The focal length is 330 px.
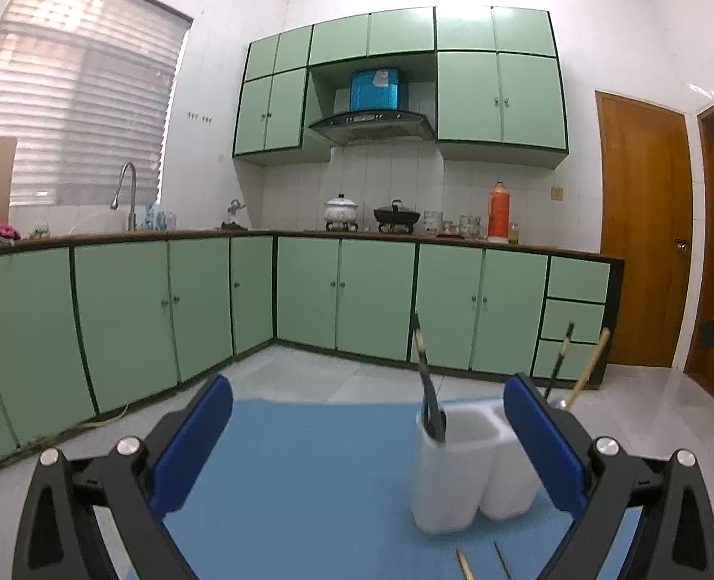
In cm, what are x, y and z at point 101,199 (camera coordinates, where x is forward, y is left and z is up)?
(138.0, 142.4, 49.4)

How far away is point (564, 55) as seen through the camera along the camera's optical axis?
1681 mm

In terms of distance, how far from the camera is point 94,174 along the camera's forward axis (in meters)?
1.301

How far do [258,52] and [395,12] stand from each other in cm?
117.2

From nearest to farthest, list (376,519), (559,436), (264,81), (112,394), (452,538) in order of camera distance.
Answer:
(559,436) → (452,538) → (376,519) → (112,394) → (264,81)

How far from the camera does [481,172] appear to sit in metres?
2.118

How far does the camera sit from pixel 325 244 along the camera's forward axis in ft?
6.643

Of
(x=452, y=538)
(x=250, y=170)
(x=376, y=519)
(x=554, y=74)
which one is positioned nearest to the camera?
(x=452, y=538)

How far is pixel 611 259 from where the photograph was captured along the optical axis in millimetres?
1398

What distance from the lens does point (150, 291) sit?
126.2 centimetres

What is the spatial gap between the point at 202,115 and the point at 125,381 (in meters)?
1.851

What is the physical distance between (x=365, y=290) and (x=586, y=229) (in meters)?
1.609

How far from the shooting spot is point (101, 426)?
101.0 cm

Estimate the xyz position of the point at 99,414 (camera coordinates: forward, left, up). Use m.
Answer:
(1.005, 1.096, -0.526)

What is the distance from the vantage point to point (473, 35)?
154.3cm

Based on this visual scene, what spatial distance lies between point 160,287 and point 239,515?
4.315ft

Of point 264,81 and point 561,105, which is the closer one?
point 561,105

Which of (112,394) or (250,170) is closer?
(112,394)

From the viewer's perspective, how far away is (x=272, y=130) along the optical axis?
7.140 feet

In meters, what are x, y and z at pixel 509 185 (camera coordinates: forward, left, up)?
(2.056, -1.065, 0.731)

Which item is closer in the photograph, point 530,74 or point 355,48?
point 530,74

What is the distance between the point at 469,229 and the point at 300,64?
1718 mm

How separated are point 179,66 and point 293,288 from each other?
1.801 meters
